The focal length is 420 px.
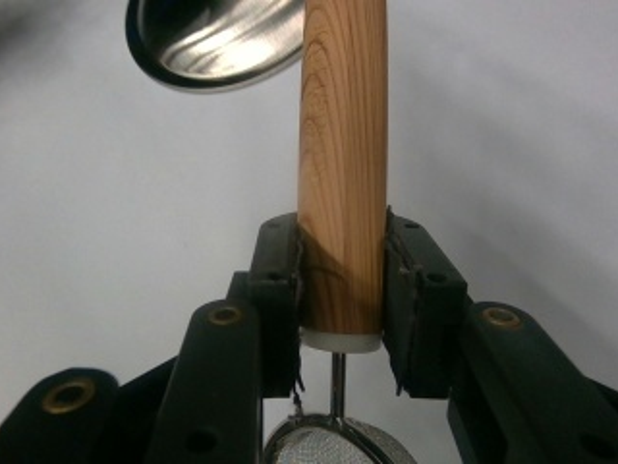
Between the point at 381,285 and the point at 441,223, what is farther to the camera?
the point at 441,223

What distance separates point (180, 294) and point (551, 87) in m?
0.19

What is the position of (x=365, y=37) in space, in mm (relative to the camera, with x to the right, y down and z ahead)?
(13, -45, 97)

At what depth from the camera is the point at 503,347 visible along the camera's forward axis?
0.215ft

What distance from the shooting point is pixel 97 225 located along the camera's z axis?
220mm

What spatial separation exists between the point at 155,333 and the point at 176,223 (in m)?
0.05

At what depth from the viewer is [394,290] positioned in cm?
8.9

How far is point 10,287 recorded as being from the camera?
8.78 inches

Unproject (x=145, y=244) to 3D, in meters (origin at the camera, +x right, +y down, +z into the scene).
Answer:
(-0.082, 0.006, 0.208)

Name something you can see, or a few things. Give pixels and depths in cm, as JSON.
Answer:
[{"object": "dish", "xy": [211, 45], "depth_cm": 22.9}]

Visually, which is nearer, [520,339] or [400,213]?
[520,339]

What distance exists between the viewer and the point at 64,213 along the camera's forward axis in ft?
0.75

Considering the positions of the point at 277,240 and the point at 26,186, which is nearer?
the point at 277,240

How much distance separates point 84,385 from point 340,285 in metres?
0.05

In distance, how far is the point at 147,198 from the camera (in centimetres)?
21.6

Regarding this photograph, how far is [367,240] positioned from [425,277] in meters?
0.02

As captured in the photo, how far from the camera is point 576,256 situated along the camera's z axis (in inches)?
6.25

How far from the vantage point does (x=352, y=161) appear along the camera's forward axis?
0.313ft
